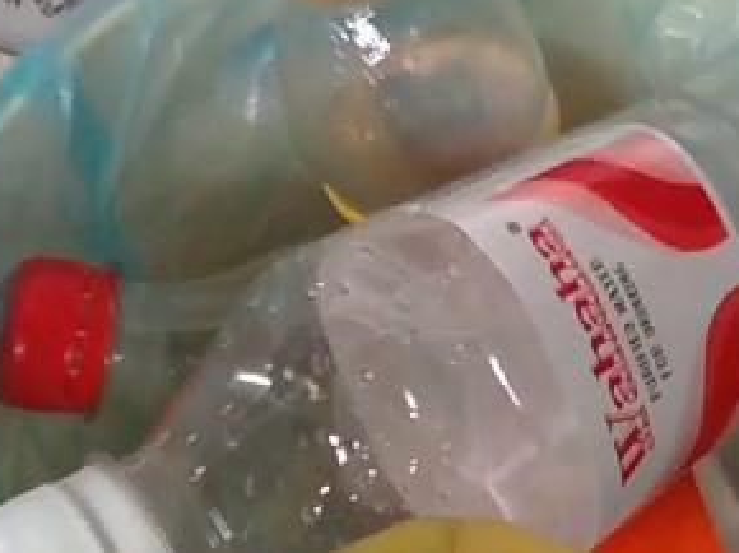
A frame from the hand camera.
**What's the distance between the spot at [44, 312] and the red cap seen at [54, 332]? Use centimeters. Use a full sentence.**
The spot at [44, 312] and the red cap seen at [54, 332] are 0.4 centimeters apart.

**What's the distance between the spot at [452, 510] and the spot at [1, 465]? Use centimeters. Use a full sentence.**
The spot at [452, 510] and the spot at [1, 465] are 8.9 centimeters apart.

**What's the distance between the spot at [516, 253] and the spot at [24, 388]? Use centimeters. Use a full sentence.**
The spot at [516, 253] and the spot at [24, 388] are 9.6 centimeters apart.

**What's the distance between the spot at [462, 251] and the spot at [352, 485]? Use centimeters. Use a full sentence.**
The spot at [462, 251] and the spot at [352, 485] are 3.7 centimeters apart.

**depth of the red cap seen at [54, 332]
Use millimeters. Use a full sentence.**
The camera is separated from the red cap seen at [54, 332] by 192 millimeters.

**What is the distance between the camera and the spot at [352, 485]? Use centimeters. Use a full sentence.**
Seen from the camera, the spot at [352, 485] lies at a depth of 14.7 centimeters.

